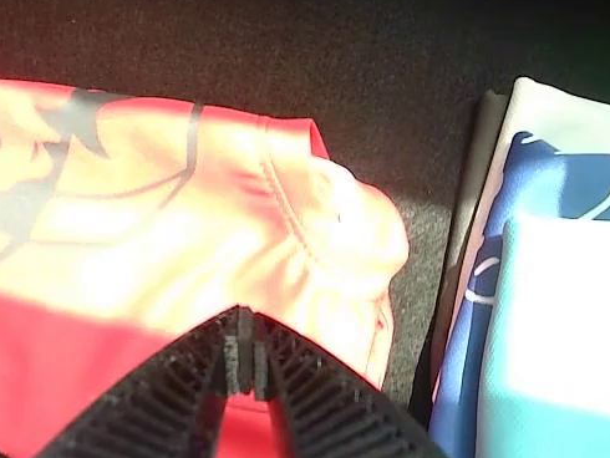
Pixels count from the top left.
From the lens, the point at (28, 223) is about 22.5 cm away.
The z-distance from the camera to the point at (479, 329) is 21.3 cm.
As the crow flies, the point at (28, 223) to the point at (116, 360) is 6.7 cm.
